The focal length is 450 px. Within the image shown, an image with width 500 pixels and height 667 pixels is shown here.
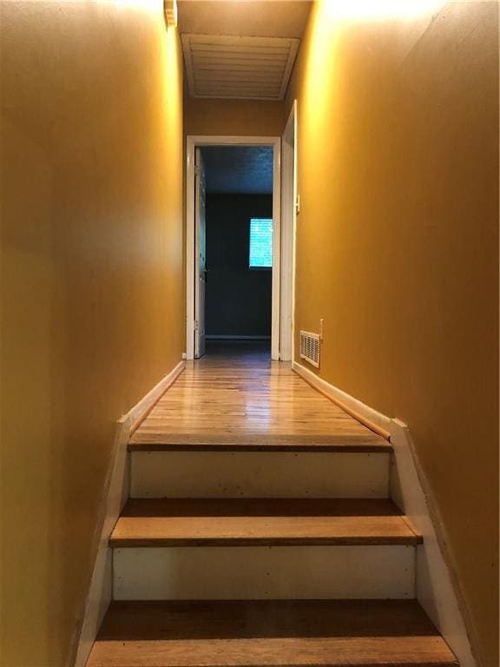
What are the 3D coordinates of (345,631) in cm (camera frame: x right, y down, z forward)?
(24, 75, 114)

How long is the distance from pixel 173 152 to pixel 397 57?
5.96 feet

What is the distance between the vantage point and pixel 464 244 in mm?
1068

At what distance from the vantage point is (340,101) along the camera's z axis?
2230 mm

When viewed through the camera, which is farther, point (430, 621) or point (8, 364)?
point (430, 621)

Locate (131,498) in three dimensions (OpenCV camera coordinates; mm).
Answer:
(-390, 541, 1496)

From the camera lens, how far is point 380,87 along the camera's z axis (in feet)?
5.46

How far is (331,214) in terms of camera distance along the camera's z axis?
7.96 ft

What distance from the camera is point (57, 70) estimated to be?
0.91 metres

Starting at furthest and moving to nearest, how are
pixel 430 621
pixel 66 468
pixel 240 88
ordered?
pixel 240 88 > pixel 430 621 > pixel 66 468

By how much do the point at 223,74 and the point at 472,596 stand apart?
4.06 m

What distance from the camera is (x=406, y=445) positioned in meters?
1.37

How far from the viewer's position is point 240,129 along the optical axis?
4324mm

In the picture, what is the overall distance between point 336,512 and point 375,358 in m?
0.59

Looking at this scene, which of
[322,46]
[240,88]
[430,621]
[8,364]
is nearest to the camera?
[8,364]

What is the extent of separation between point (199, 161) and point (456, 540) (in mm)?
4085

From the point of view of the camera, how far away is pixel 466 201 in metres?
1.07

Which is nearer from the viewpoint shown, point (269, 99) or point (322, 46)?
point (322, 46)

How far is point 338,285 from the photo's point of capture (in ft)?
7.47

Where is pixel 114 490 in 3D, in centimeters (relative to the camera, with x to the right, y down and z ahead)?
(-39, 46, 132)

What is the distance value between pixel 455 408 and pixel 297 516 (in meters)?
0.59

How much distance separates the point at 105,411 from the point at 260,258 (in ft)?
23.4

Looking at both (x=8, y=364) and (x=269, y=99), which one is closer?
(x=8, y=364)
